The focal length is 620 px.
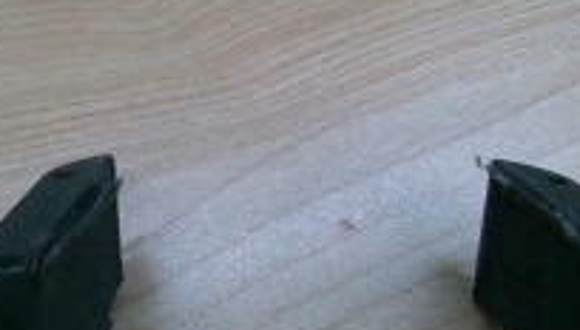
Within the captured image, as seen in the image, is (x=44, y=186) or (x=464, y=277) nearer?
(x=44, y=186)

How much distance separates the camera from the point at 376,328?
0.341ft

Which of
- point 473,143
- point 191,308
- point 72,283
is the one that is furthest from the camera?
point 473,143

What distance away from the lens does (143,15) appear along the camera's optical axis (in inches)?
5.34

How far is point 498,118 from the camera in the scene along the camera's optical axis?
0.128 m

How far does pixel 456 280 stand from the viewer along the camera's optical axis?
0.359 feet

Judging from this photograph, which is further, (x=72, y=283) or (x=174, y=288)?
(x=174, y=288)

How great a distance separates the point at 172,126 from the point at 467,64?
6.4 centimetres

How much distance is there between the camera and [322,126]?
12.4 cm

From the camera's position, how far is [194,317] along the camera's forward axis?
10.3cm

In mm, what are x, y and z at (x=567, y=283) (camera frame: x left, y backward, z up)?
(-31, -72, -13)

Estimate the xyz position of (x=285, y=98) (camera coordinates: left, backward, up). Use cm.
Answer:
(0.1, -12.7, 1.4)

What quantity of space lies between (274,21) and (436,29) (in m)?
0.036

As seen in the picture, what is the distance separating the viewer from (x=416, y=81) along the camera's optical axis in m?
0.131

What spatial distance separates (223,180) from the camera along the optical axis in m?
0.116

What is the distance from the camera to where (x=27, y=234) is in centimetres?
6.7

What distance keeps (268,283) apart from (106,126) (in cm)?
4.5

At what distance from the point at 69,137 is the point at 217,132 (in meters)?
0.029

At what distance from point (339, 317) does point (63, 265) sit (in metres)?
0.052

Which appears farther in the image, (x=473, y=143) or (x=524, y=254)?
(x=473, y=143)

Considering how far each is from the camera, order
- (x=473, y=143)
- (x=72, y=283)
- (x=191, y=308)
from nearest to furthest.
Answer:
1. (x=72, y=283)
2. (x=191, y=308)
3. (x=473, y=143)

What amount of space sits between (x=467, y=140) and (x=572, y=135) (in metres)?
0.021

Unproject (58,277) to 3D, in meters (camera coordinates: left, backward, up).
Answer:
(0.025, -0.066, -0.012)
